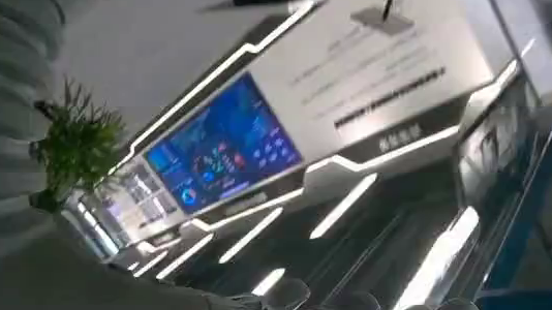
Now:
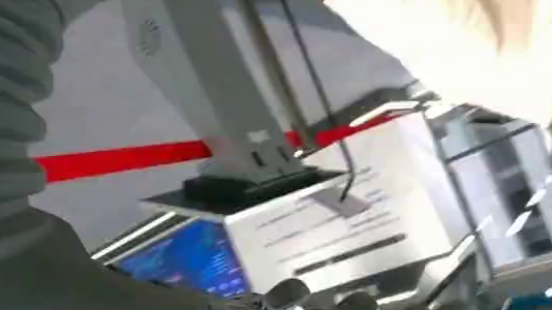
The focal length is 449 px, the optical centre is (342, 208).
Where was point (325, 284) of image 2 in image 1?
[366, 132]
